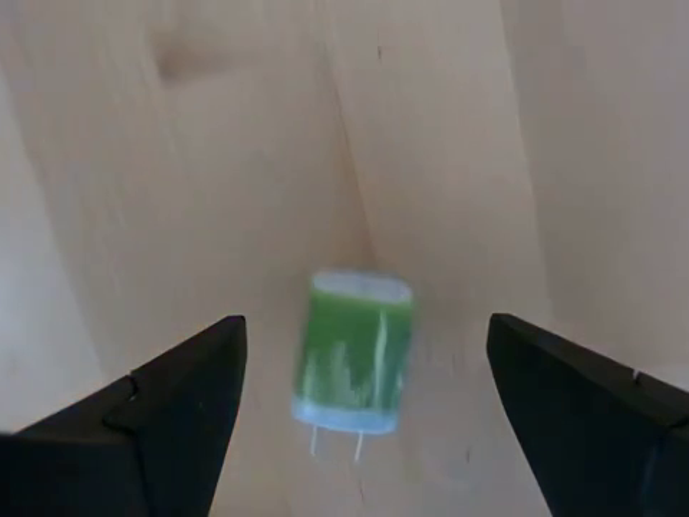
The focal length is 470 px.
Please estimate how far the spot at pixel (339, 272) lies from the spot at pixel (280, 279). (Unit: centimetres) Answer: As the crow flies, the spot at pixel (339, 272) to the spot at pixel (280, 279) is 1.8 centimetres.
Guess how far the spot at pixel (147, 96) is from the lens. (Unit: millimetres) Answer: From the viewpoint of this photo, the spot at pixel (147, 96) is 129 millimetres away.
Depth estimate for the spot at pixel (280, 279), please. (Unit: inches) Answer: The spot at pixel (280, 279) sits 5.4 inches from the camera.
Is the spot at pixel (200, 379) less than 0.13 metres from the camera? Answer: Yes
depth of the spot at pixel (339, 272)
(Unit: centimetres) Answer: Along the camera's viewing axis, the spot at pixel (339, 272) is 13.6 centimetres out.
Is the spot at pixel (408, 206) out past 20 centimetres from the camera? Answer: No
